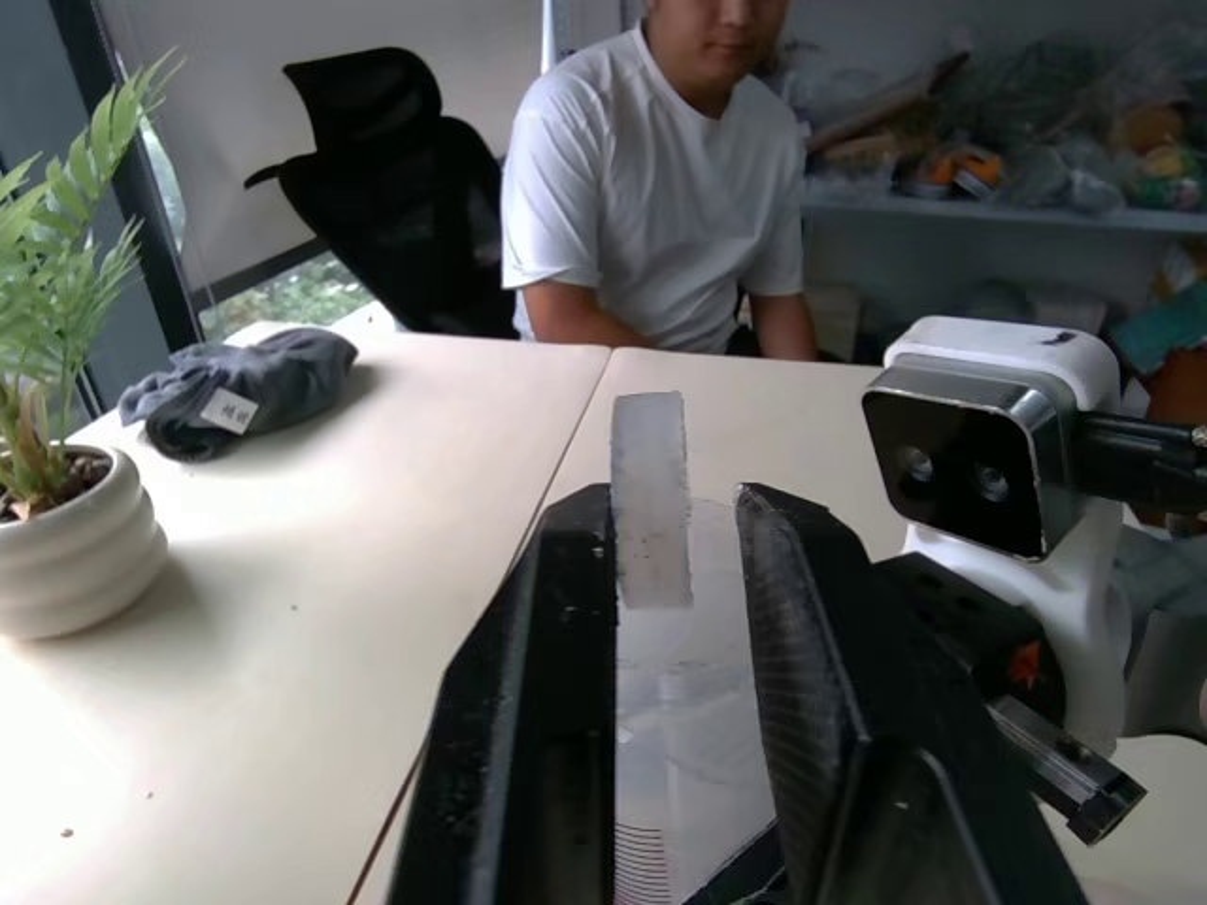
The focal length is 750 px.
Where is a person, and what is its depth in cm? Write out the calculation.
Location: (651, 189)
Opposite edges: (502, 180), (802, 180)
Size in the image = 802 - 502 = 300 px
Actual size: about 39.6 cm
Depth = focal length * actual size / size in the image = 750 * 39.6 / 300 = 99.0 cm
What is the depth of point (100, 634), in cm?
38.9
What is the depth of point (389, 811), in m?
0.304
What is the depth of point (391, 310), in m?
1.100
